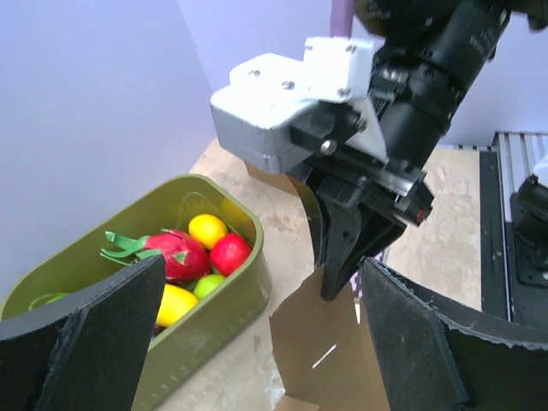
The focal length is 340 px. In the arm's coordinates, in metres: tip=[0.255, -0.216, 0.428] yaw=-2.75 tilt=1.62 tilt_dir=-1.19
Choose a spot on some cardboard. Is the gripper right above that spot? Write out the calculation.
Cardboard: pixel (322, 344)
Going straight down, the gripper lands at: (322, 392)
Gap right in the image: about 0.008 m
Gap up in the image: about 0.025 m
Image right, in the arm's axes = (cos(yaw), sin(yaw)) = (cos(-2.75), sin(-2.75)) = (-0.924, -0.382)
Image up, in the arm's axes = (-sin(yaw), cos(yaw)) = (0.382, -0.924)
Move = gap right * image right + gap up * image up = 0.008 * (-0.924, -0.382) + 0.025 * (0.382, -0.924) = (0.002, -0.026) m
New position = tip + move = (0.255, -0.216) + (0.002, -0.026) = (0.257, -0.242) m
Distance to move = sqrt(0.002^2 + (-0.026)^2) = 0.026 m
Lined up (within 0.02 m)? 0.026 >= 0.02, so no
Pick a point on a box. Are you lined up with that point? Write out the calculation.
Box: pixel (183, 347)
Going straight down, the gripper lands at: (322, 392)
Gap right in the image: about -0.198 m
Gap up in the image: about 0.102 m
Image right, in the arm's axes = (cos(yaw), sin(yaw)) = (cos(-2.75), sin(-2.75)) = (-0.924, -0.382)
Image up, in the arm's axes = (-sin(yaw), cos(yaw)) = (0.382, -0.924)
Move = gap right * image right + gap up * image up = -0.198 * (-0.924, -0.382) + 0.102 * (0.382, -0.924) = (0.222, -0.019) m
New position = tip + move = (0.255, -0.216) + (0.222, -0.019) = (0.477, -0.235) m
Distance to move = sqrt(0.222^2 + (-0.019)^2) = 0.223 m
Lined up (within 0.02 m)? 0.223 >= 0.02, so no
